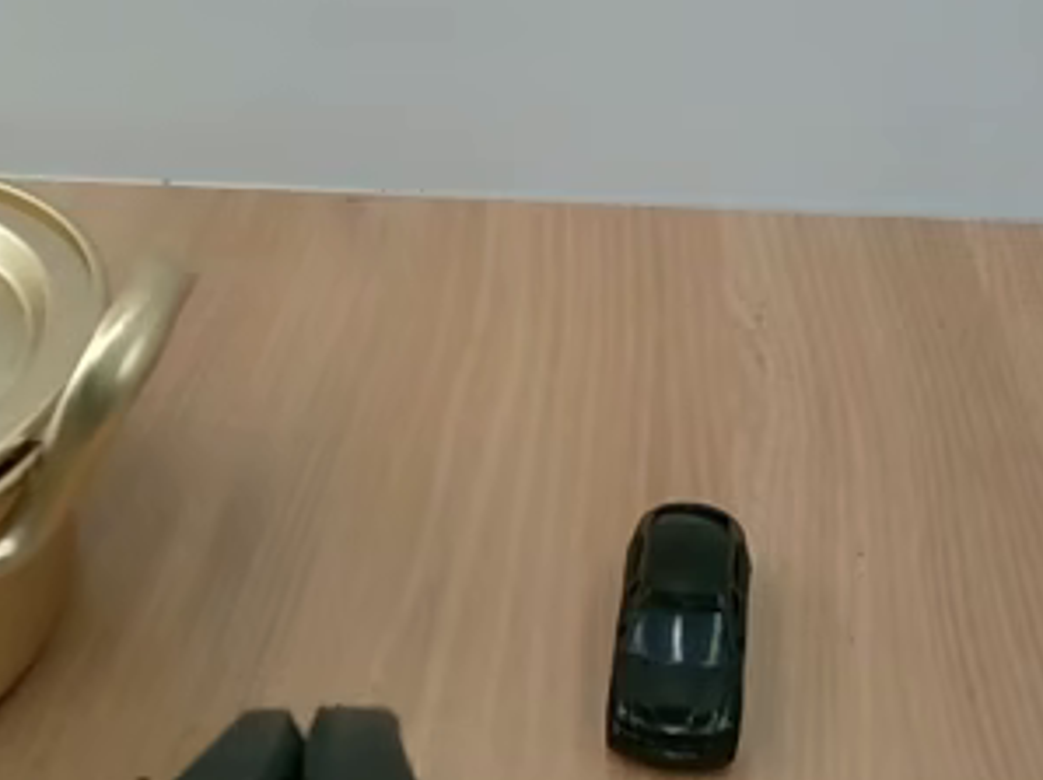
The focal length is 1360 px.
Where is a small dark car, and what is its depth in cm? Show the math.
Location: (680, 631)
Edges: (617, 627), (742, 642)
Span in pixels = √((742 − 617)² + (642 − 627)²) = 126 px
Real span ≈ 2.6 cm
Depth = focal length × real span / span in pixels = 1360 × 2.6 / 126 = 28.1 cm
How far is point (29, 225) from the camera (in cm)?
31.9
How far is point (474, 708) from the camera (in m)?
0.291
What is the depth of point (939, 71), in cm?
44.7
